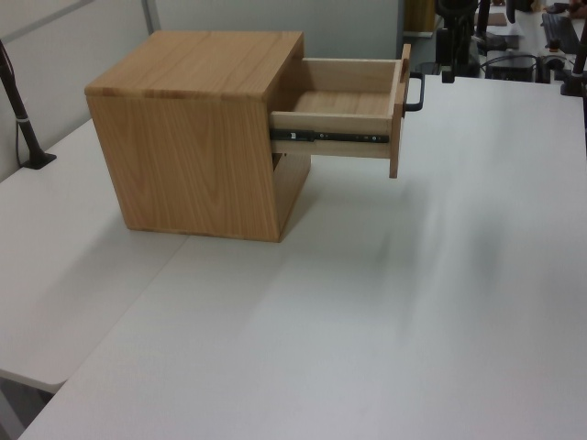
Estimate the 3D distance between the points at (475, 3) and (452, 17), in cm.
4.4
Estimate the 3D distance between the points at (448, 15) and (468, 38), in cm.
10.1
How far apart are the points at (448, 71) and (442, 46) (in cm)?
5.3
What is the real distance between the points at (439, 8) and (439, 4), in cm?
0.8
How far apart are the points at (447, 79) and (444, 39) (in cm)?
7.8
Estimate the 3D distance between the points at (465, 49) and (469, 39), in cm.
2.0
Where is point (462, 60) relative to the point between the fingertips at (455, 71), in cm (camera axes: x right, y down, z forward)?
2.1, -2.9, 2.4
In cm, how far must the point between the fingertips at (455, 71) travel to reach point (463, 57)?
4.5
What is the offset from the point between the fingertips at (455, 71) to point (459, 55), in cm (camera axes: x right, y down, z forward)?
1.4, -3.8, 2.3
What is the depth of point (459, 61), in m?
1.08
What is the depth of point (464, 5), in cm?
94.3
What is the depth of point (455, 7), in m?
0.95
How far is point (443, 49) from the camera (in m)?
0.96
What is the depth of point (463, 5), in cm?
94.3
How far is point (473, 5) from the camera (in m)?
0.95
